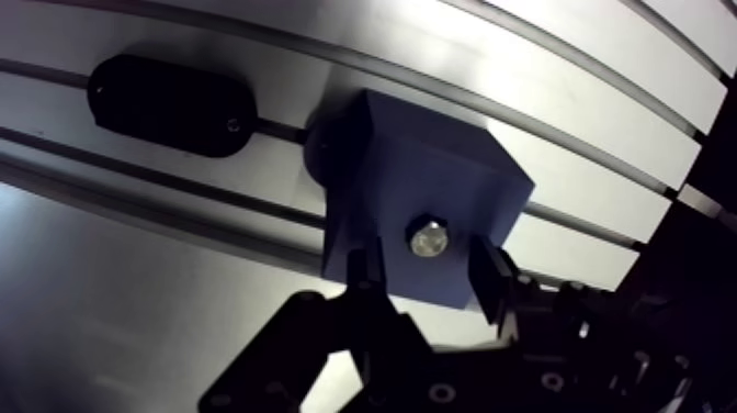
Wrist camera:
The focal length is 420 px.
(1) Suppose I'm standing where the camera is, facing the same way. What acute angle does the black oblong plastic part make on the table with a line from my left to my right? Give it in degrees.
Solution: 21
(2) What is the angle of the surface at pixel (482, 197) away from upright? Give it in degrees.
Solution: 89
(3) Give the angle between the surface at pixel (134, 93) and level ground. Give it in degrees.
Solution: 11
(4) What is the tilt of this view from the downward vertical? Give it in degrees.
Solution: 27
